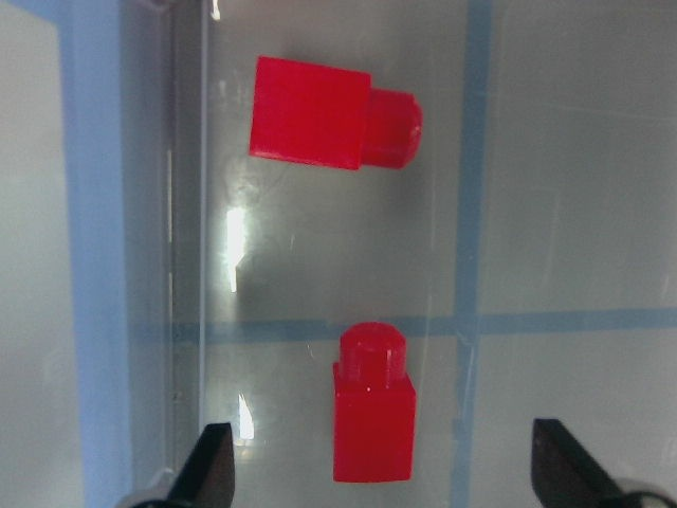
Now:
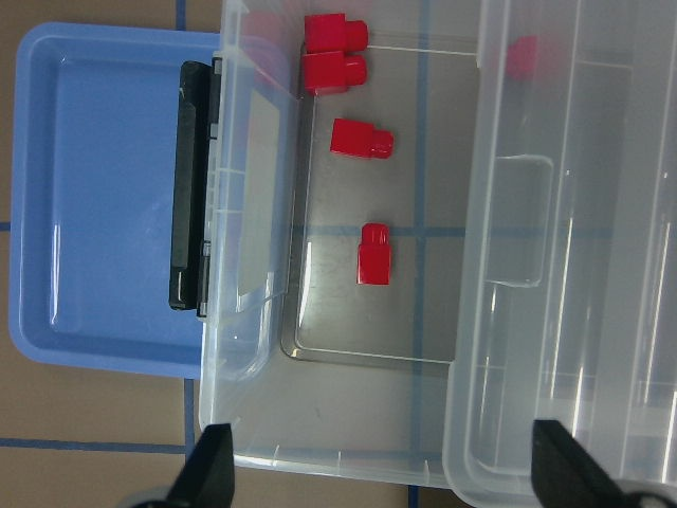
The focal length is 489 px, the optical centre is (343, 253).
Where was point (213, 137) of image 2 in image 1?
out of view
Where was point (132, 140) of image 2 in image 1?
out of view
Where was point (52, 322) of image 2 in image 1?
out of view
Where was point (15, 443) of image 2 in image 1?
out of view
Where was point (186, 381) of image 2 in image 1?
out of view
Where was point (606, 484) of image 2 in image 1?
on the gripper
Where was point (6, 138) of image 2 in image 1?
out of view
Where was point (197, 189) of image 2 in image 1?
out of view
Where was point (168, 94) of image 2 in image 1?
out of view
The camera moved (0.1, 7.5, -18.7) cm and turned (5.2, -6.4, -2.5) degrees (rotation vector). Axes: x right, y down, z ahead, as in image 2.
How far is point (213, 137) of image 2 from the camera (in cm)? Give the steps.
Same point in image 1: out of view, so can't triangulate
Estimated depth ≈ 32.7 cm
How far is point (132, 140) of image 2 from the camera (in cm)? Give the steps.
Same point in image 1: out of view, so can't triangulate
Estimated depth ≈ 49.1 cm
